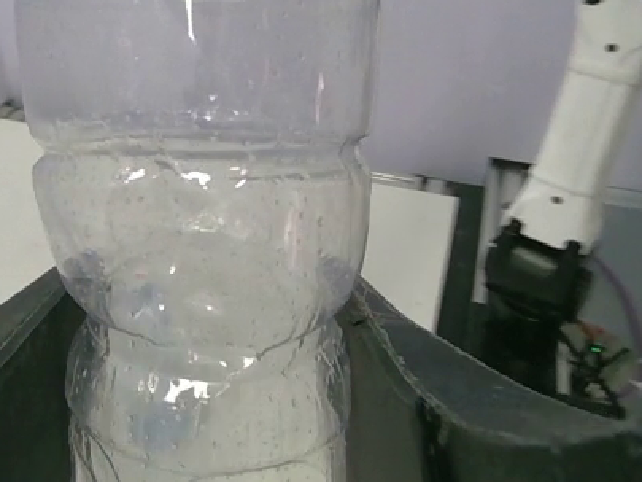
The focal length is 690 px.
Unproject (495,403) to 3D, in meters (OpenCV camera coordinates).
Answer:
(0.018, 0.017, 0.077)

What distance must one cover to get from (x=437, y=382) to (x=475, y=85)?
0.811 m

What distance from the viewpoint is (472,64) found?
2.738 feet

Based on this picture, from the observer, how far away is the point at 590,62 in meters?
0.504

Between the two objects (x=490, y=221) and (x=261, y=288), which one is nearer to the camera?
(x=261, y=288)

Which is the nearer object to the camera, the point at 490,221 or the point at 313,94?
the point at 313,94

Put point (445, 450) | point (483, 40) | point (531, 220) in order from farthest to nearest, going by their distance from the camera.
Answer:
point (483, 40)
point (531, 220)
point (445, 450)

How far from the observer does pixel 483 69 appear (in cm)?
83.6

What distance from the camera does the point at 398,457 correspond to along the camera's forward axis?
0.084 m

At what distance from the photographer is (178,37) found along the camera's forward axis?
8.4 cm

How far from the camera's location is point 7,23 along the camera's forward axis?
3.173 feet

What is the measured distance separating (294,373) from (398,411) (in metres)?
0.020

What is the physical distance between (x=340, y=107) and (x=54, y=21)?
0.131 feet

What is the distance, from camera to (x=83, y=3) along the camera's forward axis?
0.083 m

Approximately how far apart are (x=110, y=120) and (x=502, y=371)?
2.021 ft

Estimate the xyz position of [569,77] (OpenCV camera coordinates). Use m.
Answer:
(0.179, -0.120, 0.519)

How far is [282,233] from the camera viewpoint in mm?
93

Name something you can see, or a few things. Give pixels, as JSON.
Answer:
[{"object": "clear bottle", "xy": [199, 153]}]
